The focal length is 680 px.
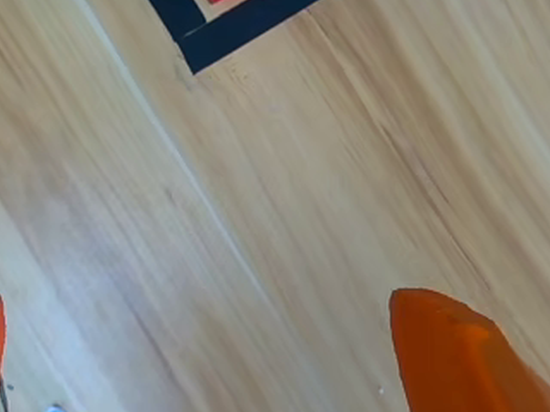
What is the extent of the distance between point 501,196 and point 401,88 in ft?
0.244

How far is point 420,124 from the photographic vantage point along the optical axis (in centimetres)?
36.2

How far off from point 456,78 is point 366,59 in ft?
0.152

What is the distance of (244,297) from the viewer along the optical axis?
34.2 cm

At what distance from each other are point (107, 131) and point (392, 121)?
0.146 metres

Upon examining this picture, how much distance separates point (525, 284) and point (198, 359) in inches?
6.66

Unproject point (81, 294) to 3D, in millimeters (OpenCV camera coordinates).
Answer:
(-99, 45, 333)

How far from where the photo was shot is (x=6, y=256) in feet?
1.085

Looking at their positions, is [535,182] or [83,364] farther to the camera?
[535,182]

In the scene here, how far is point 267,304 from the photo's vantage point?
34.3 cm

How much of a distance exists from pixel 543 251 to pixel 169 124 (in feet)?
0.657

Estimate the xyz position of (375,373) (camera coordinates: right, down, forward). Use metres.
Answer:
(0.050, 0.085, 0.345)

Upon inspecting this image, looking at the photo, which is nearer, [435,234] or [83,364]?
[83,364]

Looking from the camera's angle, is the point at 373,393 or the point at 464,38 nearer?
the point at 373,393

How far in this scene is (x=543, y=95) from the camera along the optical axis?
1.217 feet

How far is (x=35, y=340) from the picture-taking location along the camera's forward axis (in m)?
0.327

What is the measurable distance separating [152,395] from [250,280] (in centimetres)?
7.7

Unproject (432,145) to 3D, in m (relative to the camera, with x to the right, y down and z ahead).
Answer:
(0.078, -0.030, 0.362)

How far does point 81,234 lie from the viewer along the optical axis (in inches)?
13.25

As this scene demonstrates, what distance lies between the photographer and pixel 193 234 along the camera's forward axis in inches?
13.50

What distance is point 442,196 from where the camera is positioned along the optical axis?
359 mm
